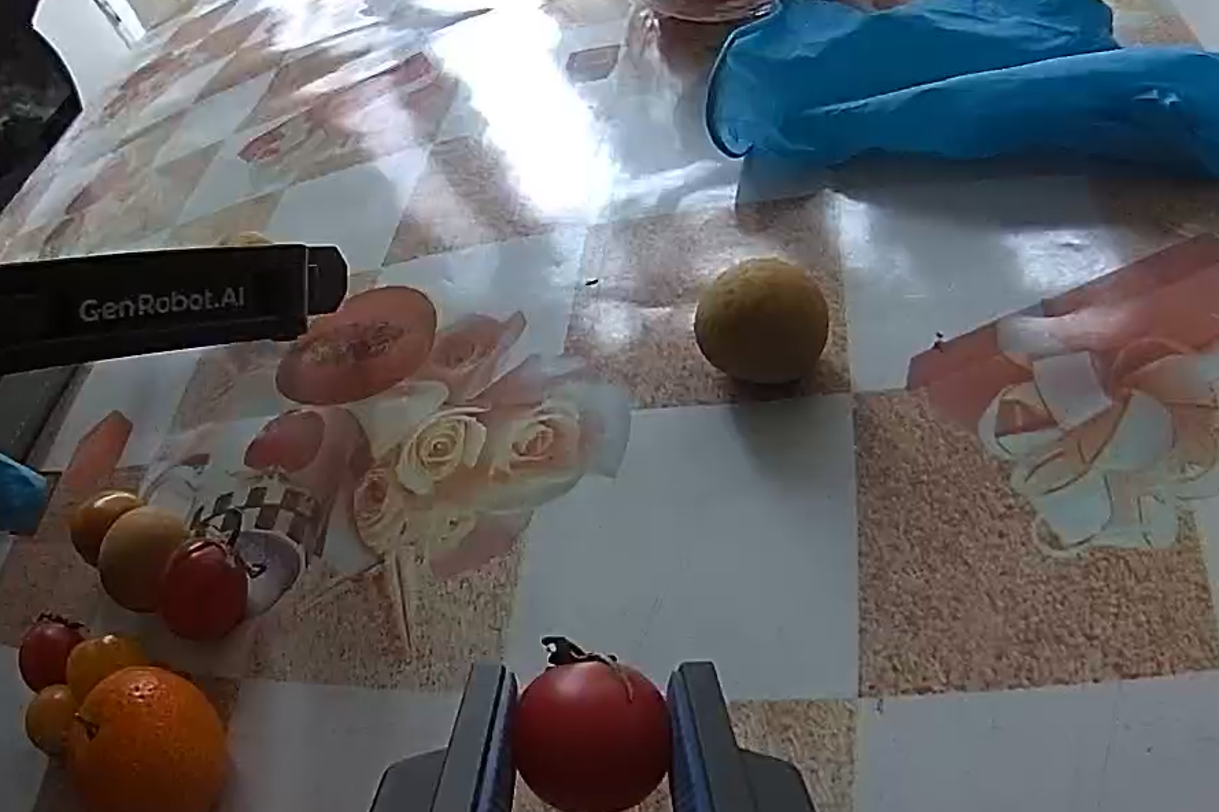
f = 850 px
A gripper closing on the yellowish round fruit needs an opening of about 2.7cm.
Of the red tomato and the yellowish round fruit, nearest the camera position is the red tomato.
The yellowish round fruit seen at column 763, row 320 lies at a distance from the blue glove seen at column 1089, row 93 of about 10.6cm.
